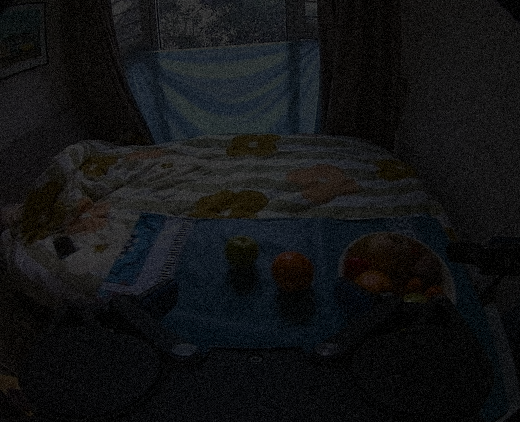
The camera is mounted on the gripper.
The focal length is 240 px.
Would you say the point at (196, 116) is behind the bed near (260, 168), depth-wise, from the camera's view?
yes

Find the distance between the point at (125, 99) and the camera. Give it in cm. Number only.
131.0

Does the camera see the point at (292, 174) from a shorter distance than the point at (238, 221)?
no

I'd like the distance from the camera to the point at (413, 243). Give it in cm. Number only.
35.6

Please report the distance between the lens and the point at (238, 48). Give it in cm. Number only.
123.1

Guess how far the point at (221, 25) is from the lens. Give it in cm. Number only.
113.1

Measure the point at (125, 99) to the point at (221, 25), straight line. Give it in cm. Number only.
80.5

